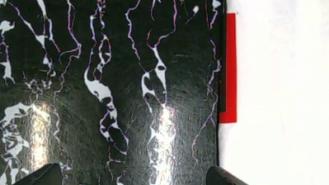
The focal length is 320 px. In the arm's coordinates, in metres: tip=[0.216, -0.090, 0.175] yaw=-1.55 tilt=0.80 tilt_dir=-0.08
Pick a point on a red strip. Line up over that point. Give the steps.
Red strip: pixel (228, 57)
Where the gripper would land: (117, 141)
Error right in the picture ~ 0.106 m
Error up in the picture ~ 0.084 m
Picture right, in the arm's axes = (cos(yaw), sin(yaw)) = (cos(-1.55), sin(-1.55)) = (0.021, -1.000)
Picture up, in the arm's axes = (-sin(yaw), cos(yaw)) = (1.000, 0.021)
Move = error right * picture right + error up * picture up = 0.106 * (0.021, -1.000) + 0.084 * (1.000, 0.021) = (0.086, -0.104) m
Goal = tip + move = (0.216, -0.090) + (0.086, -0.104) = (0.302, -0.194) m
Distance to move = sqrt(0.086**2 + (-0.104)**2) = 0.135 m
Lined up before moving (within 0.02 m)? 0.135 >= 0.02, so no
